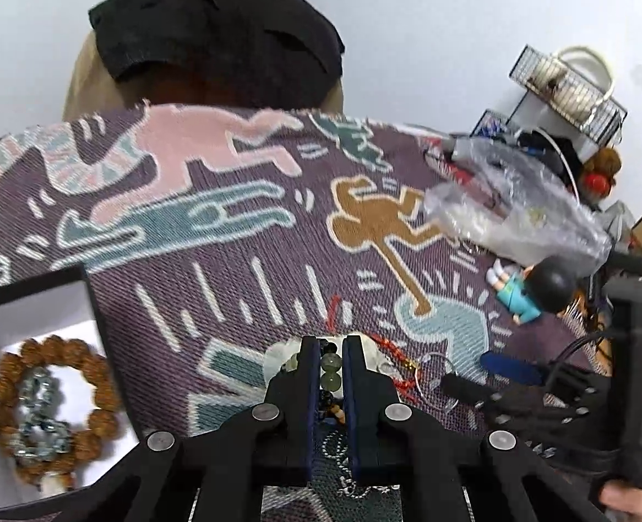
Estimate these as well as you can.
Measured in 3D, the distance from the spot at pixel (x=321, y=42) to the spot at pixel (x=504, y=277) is 517 mm.
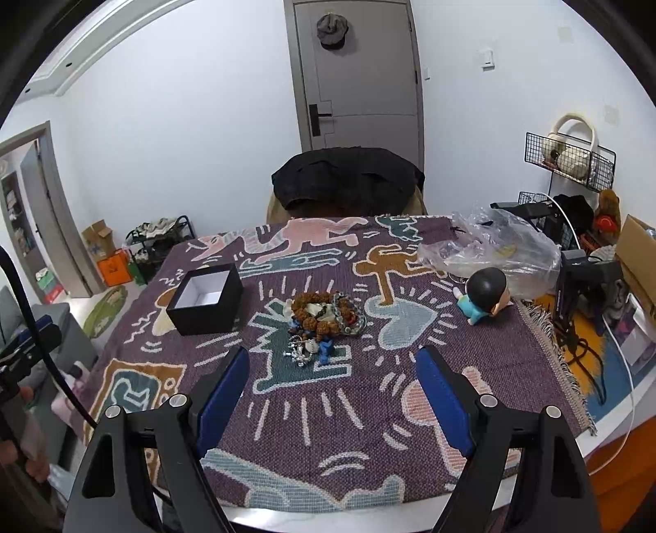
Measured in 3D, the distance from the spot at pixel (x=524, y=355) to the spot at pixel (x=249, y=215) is 1966 mm.
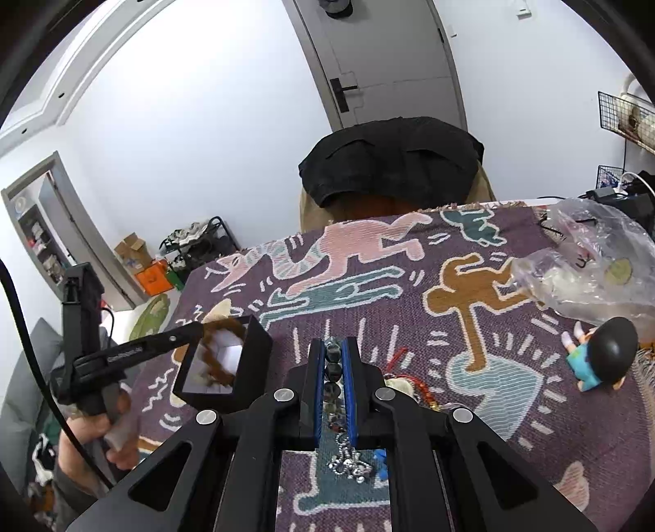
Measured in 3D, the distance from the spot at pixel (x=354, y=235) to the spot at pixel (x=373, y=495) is 406 mm.
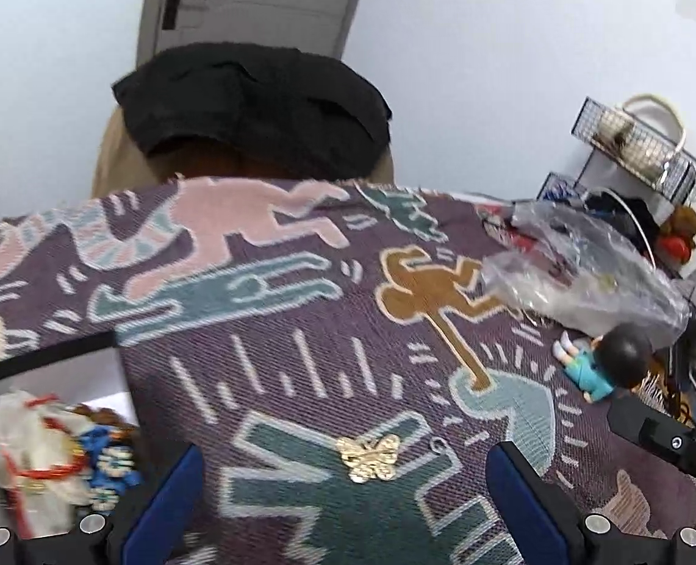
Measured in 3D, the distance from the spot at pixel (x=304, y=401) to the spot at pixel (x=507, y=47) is 1099 mm.
